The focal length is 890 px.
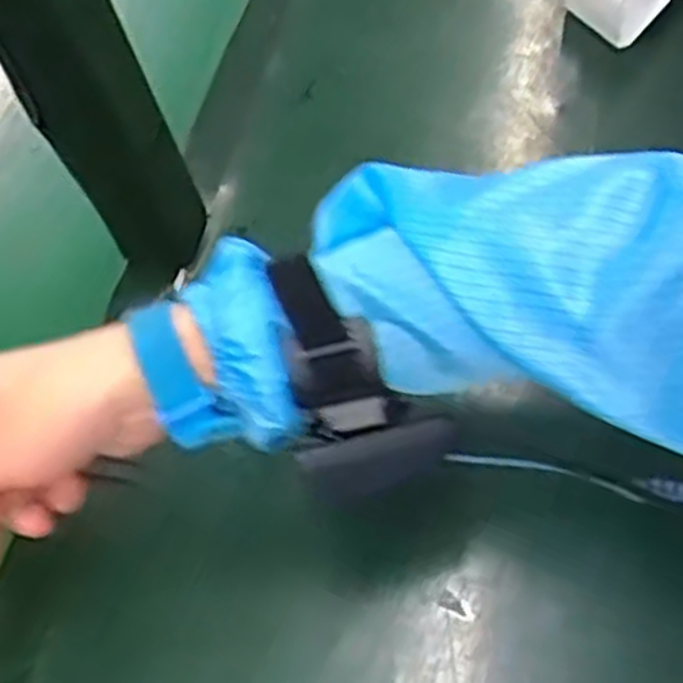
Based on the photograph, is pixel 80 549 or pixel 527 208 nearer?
pixel 527 208

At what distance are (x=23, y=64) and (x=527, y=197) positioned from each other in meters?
0.245

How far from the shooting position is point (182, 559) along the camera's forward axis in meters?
0.508

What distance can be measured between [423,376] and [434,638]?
5.77 inches

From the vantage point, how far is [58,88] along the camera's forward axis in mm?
424

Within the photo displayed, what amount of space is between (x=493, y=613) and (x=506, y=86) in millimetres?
361

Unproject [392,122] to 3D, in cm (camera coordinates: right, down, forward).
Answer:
(3.6, -15.8, 62.5)

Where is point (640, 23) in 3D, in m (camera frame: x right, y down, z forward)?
(0.218, -0.231, 0.623)

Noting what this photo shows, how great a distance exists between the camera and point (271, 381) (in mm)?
341

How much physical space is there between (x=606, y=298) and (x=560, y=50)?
374mm

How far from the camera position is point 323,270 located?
35.6 centimetres

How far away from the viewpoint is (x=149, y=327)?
0.356m

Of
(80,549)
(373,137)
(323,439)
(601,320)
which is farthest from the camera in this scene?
(373,137)

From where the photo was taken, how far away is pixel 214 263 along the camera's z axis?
0.362 m

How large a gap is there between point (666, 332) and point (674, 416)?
0.035m

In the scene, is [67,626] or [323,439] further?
[67,626]

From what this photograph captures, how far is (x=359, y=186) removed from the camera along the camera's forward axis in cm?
40.0

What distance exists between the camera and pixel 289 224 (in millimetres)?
574

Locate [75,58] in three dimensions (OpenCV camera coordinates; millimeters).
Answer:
(-127, -134, 411)

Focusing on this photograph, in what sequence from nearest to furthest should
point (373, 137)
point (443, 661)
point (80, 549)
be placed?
point (443, 661), point (80, 549), point (373, 137)

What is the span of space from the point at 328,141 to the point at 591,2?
0.217 meters

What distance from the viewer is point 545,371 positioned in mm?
344

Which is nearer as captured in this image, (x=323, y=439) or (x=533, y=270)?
(x=533, y=270)
